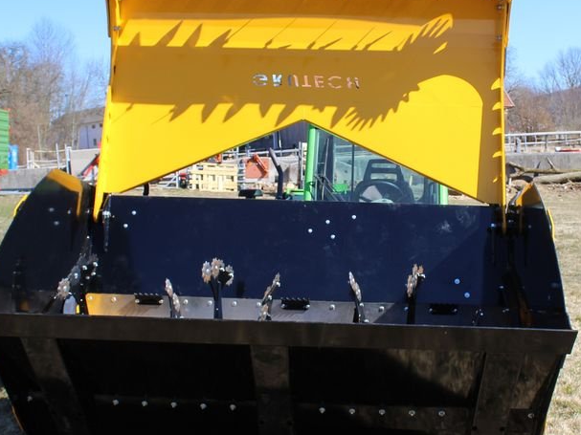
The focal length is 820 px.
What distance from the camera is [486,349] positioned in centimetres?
272

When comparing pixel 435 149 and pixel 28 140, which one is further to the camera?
pixel 28 140

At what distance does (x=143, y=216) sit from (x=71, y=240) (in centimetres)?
38

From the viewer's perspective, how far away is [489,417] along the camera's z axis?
3.01 m

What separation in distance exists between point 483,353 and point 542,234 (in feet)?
2.98

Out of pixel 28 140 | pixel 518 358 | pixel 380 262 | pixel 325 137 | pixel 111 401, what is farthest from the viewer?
pixel 28 140

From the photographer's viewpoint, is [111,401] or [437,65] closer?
[111,401]

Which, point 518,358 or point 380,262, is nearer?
point 518,358

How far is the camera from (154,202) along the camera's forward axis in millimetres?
4062

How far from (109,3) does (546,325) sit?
254 centimetres

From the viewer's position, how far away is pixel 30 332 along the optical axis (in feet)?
9.39

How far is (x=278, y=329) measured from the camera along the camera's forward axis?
2.76 metres

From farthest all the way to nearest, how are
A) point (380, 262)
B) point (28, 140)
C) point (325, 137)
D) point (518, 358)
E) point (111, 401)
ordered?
point (28, 140) → point (325, 137) → point (380, 262) → point (111, 401) → point (518, 358)

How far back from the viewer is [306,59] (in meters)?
4.10

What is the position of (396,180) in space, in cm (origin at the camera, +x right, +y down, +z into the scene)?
(70, -25, 534)

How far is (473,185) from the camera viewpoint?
12.9ft

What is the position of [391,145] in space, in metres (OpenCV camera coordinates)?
(0.50, -0.36, 4.01)

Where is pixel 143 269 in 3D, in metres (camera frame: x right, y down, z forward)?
(-0.71, 0.25, 4.04)

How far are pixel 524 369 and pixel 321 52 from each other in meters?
1.97

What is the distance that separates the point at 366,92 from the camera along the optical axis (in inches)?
159

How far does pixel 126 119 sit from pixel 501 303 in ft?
6.60

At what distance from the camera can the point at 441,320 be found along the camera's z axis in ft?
12.6

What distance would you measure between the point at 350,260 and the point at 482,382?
1.19 metres
